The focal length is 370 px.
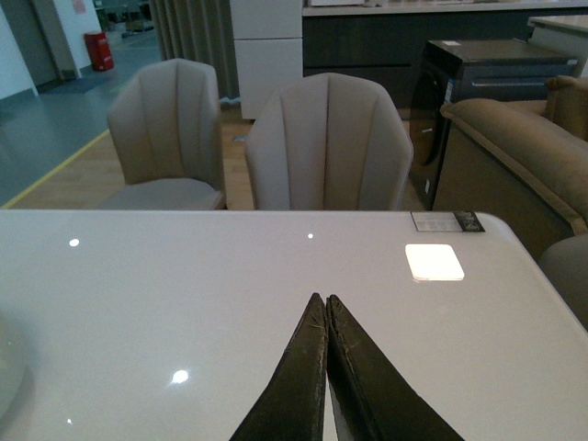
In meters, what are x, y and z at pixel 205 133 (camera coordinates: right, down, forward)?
(-0.305, -0.313, 1.253)

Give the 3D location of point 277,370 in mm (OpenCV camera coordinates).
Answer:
(-3, 28, 71)

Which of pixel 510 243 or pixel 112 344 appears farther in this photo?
pixel 510 243

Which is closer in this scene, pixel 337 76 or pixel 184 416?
pixel 184 416

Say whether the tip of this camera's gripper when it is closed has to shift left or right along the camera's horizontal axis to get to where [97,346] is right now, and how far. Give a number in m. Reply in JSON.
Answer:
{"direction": "left", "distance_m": 0.290}

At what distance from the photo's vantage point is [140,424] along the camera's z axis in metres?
0.429

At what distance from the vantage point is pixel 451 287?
0.618 metres

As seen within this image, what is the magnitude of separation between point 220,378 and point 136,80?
1.120 m

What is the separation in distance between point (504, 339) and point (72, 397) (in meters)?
0.591

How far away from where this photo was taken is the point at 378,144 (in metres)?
0.971

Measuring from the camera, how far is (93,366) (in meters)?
0.495

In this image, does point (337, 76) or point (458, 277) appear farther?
point (337, 76)

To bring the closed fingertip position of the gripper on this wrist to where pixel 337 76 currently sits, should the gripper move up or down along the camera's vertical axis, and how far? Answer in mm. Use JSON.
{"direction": "up", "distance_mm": 426}

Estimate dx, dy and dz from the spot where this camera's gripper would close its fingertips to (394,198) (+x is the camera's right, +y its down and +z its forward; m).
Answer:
(0.258, -0.091, 0.870)

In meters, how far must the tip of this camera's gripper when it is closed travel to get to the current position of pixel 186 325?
0.504

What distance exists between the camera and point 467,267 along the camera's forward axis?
0.658 m

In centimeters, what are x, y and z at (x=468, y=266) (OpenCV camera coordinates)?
(31.5, 7.6, 66.1)

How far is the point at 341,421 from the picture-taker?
81 mm

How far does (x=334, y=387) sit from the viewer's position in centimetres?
8.5

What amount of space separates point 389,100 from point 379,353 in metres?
0.991

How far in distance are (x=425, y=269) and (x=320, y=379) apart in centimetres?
63.0

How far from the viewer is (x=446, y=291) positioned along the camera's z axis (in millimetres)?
608

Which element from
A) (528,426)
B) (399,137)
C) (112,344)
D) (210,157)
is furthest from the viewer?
(210,157)

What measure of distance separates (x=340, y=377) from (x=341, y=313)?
0.051 ft

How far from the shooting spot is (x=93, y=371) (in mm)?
488

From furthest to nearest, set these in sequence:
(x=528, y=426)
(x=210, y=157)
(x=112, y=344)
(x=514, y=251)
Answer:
(x=210, y=157) > (x=514, y=251) > (x=112, y=344) > (x=528, y=426)

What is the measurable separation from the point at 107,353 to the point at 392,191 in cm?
74.0
